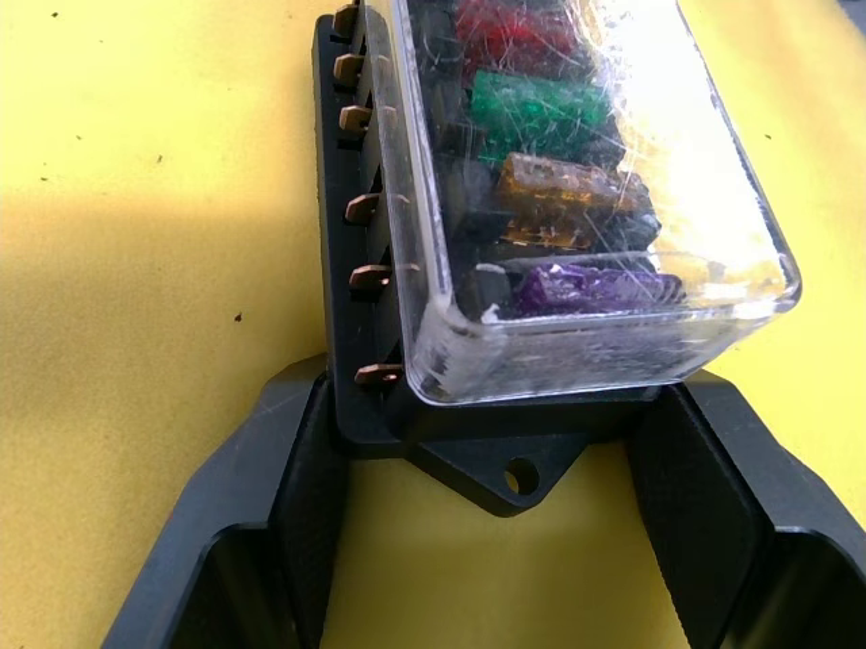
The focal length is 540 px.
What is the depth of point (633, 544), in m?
0.089
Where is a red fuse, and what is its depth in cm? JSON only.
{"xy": [518, 39], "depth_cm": 8.2}
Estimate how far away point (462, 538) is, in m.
0.087
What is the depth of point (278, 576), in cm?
6.1
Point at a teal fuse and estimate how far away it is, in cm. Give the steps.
Location: (531, 115)
Edge pixels: (472, 114), (596, 130)
Span in the image = sqrt((596 - 472)^2 + (130 - 114)^2) = 125 px
Physical span: about 1.8 cm
Depth = focal length * physical span / span in the image = 540 * 1.8 / 125 = 7.8 cm
